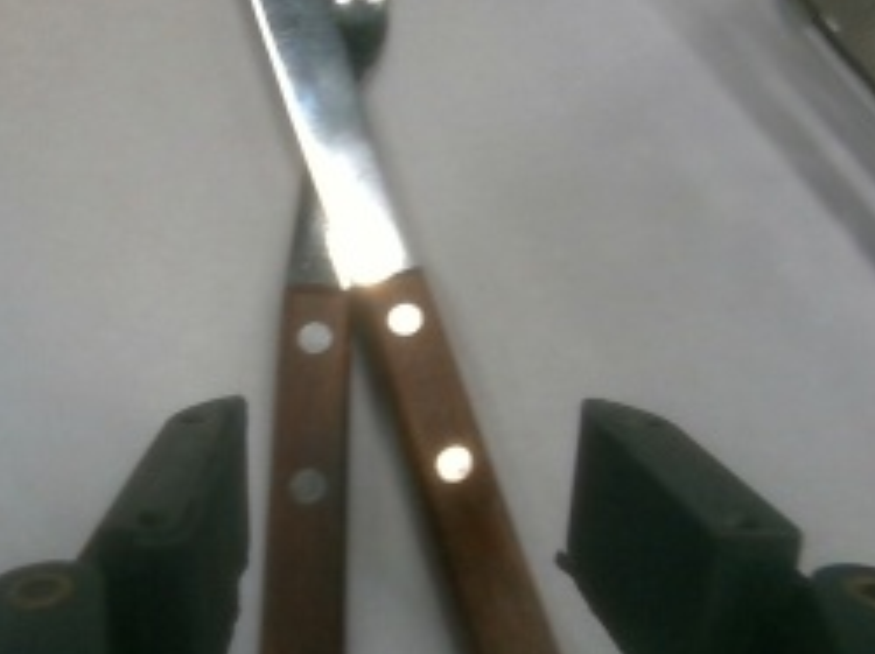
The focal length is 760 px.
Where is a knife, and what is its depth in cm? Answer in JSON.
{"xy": [397, 316], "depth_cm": 14.2}
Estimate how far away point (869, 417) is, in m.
0.149
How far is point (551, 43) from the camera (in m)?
0.160
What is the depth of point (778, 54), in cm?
16.0
